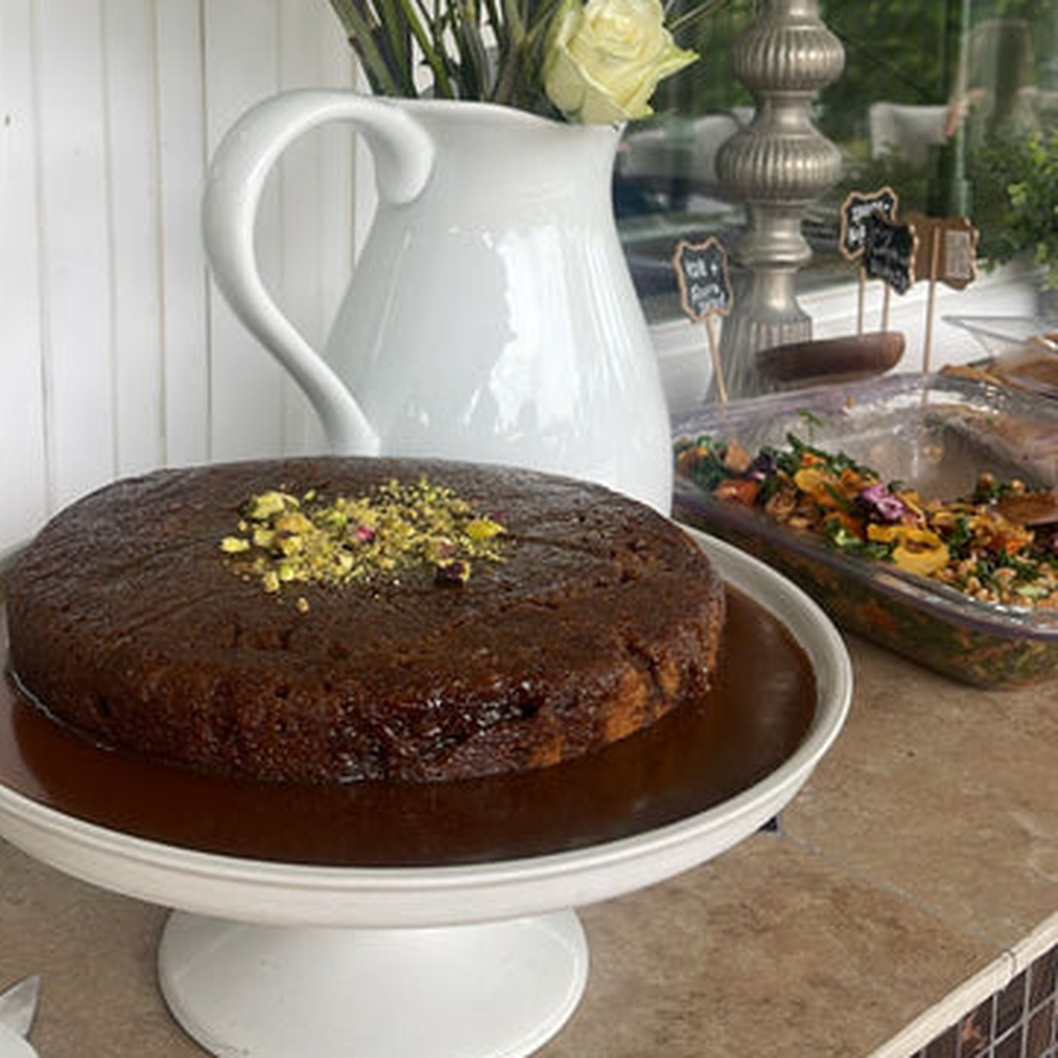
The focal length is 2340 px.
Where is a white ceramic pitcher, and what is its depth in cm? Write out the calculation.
Pixel: (461, 291)
Edges: (238, 121), (666, 449)
Span in pixels = √((666 − 238)² + (449 − 121)²) = 539 px
Real span ≈ 22.1 cm
Depth = focal length × real span ÷ span in pixels = 2340 × 22.1 ÷ 539 = 95.9 cm
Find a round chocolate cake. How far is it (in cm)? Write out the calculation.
Pixel: (359, 616)
Edges: (7, 616), (722, 622)
Span in pixels = √((722 − 7)² + (622 − 616)²) = 715 px
Real span ≈ 23.7 cm
Depth = focal length × real span ÷ span in pixels = 2340 × 23.7 ÷ 715 = 77.6 cm
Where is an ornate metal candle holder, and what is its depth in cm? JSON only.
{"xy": [781, 148], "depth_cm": 142.7}
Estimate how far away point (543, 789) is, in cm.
74.6
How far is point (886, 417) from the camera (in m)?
1.251
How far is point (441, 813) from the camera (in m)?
0.731
